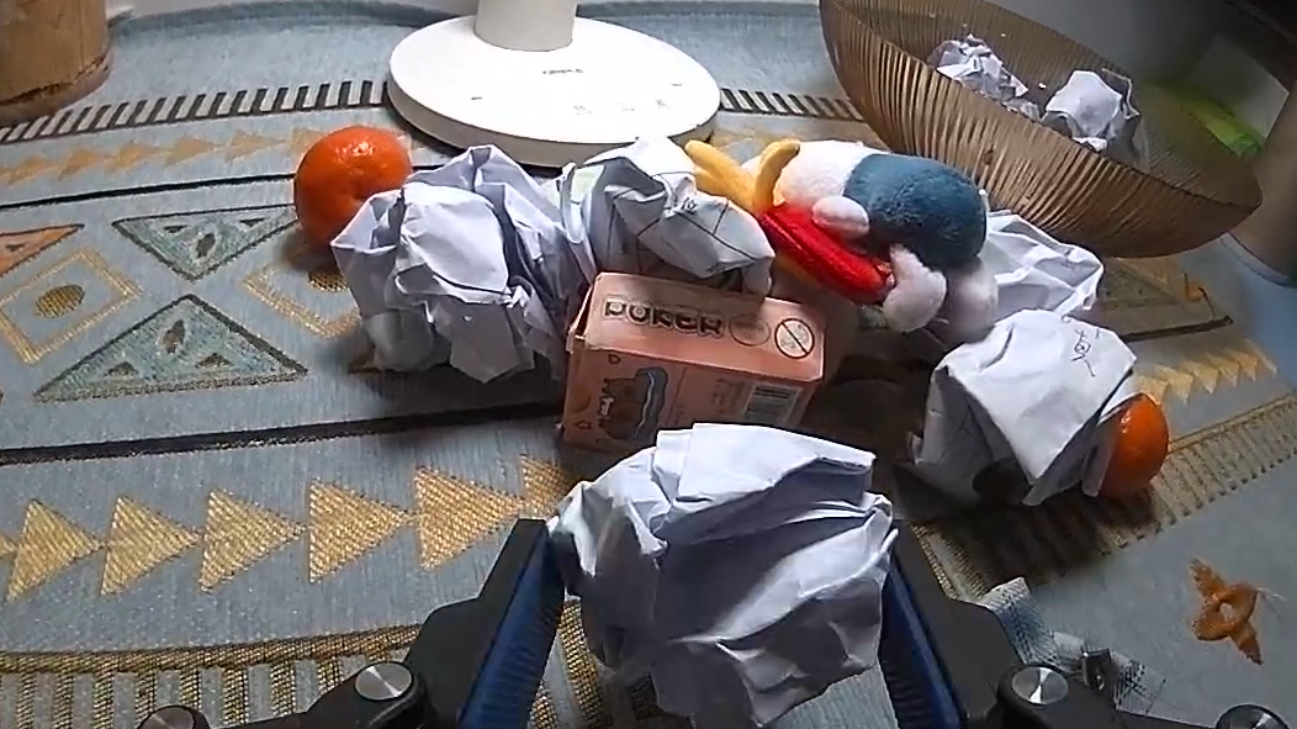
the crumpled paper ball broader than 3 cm yes
